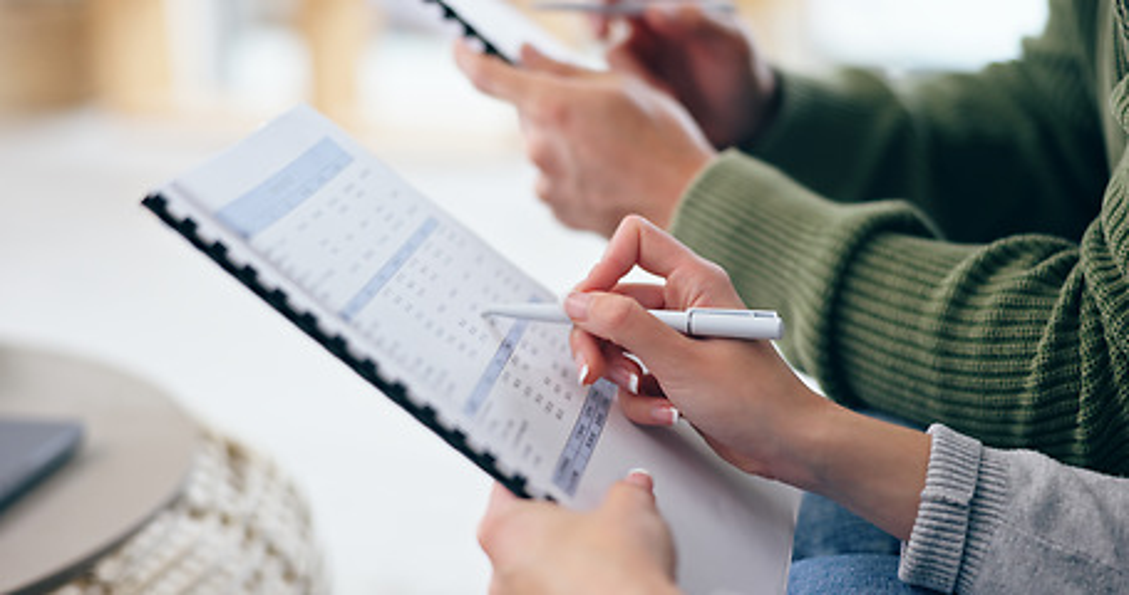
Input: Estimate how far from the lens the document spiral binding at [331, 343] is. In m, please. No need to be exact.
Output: 0.74 m
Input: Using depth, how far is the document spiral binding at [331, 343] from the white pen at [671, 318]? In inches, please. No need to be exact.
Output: 6 in
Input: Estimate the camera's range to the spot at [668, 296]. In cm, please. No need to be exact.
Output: 83 cm
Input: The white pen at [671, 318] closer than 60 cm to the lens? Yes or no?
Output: No
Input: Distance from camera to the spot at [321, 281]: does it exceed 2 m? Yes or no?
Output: No
